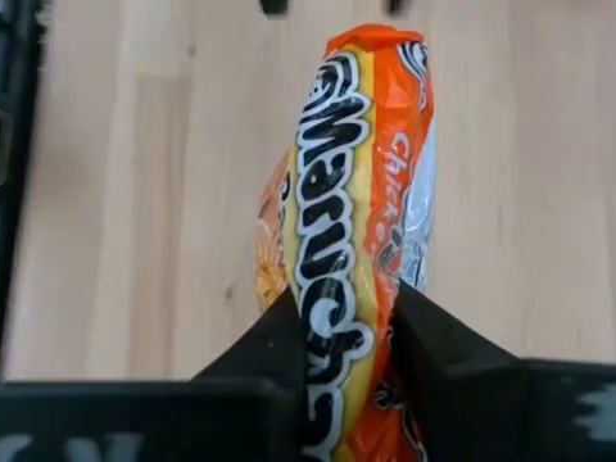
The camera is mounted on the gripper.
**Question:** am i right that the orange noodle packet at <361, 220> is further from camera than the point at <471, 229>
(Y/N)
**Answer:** N

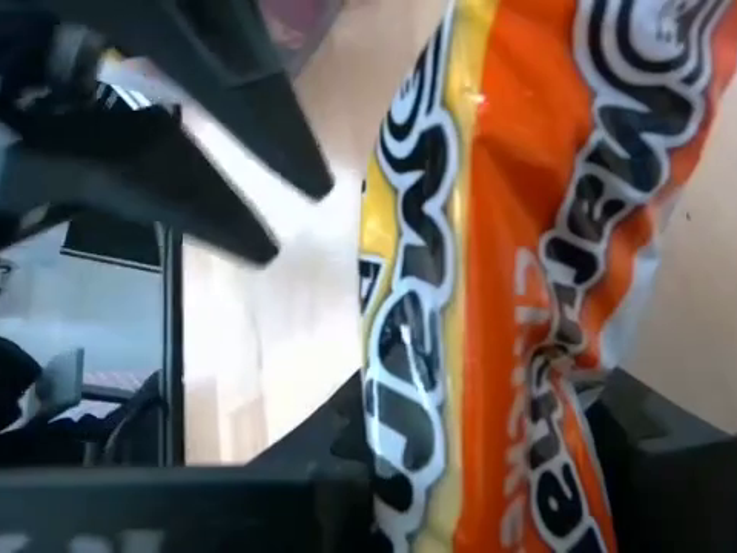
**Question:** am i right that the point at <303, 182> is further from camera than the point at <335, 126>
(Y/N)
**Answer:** N

